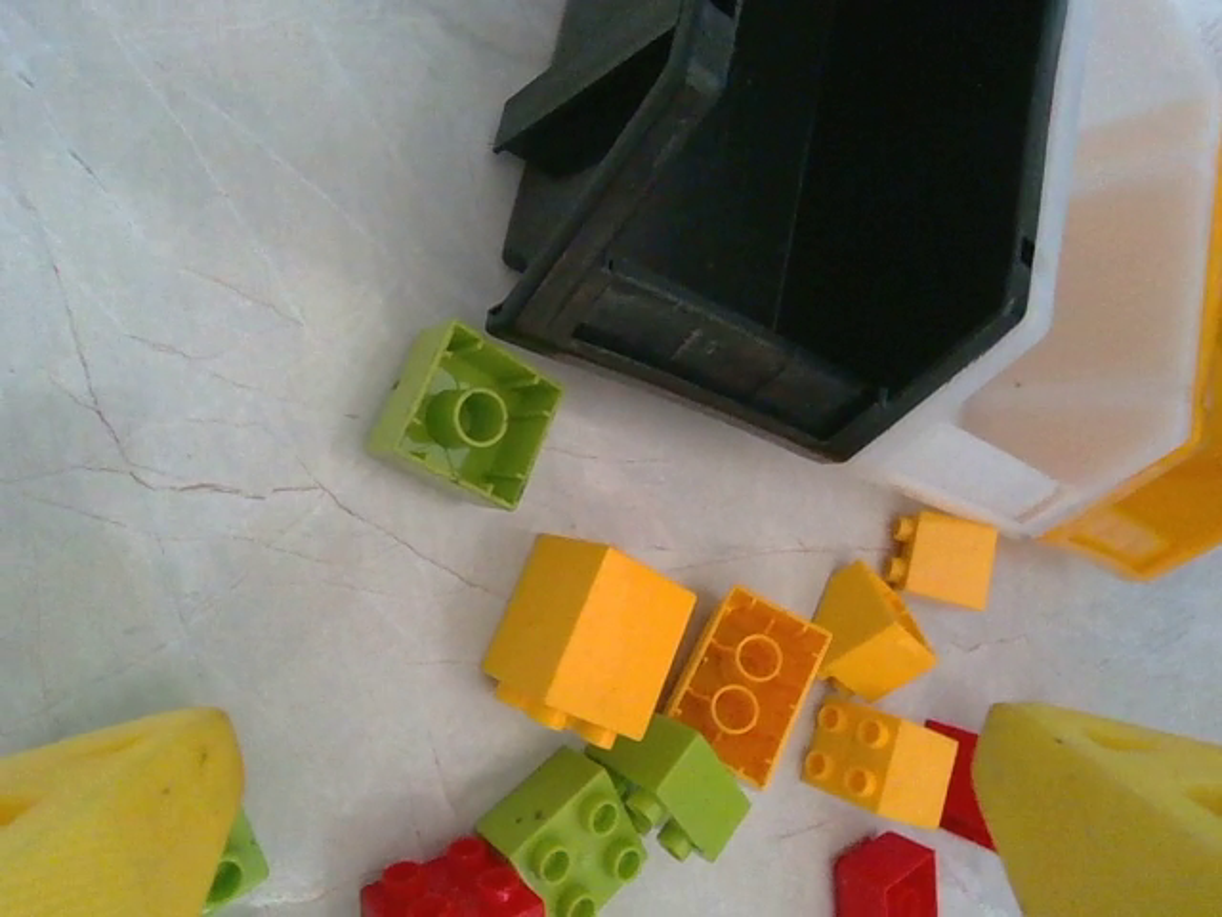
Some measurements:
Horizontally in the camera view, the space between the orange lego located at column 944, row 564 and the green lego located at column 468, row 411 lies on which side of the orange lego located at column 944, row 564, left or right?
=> left
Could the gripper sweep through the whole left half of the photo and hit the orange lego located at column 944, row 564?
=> no
